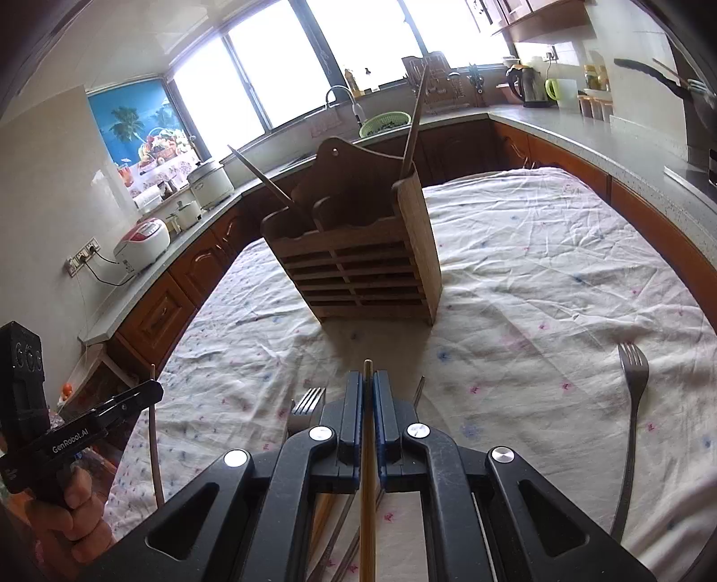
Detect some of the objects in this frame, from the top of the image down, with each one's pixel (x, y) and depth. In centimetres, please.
green plastic basket: [386, 121]; 137.1 cm
white red rice cooker: [209, 183]; 145.3 cm
white red rice cooker: [141, 246]; 97.1 cm
wooden utensil holder: [370, 252]; 23.1 cm
metal fork: [303, 415]; 23.8 cm

